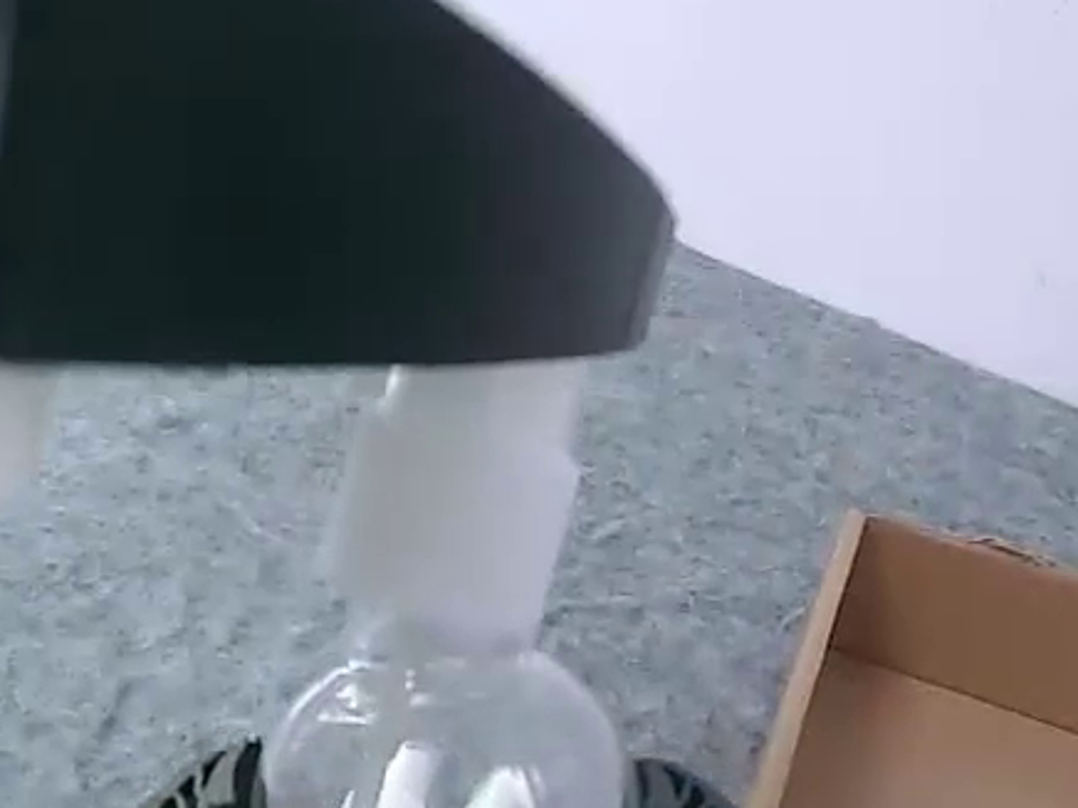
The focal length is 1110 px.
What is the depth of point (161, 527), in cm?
33.9
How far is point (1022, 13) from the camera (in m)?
0.453
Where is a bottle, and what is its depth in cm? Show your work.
Position in the image: (446, 777)
Opposite edges: (262, 761), (618, 750)
Span in the image = sqrt((618 - 262)^2 + (761 - 750)^2) = 356 px
True span ≈ 3.9 cm
Depth = focal length * true span / span in the image = 1110 * 3.9 / 356 = 12.2 cm
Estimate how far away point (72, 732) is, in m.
0.288
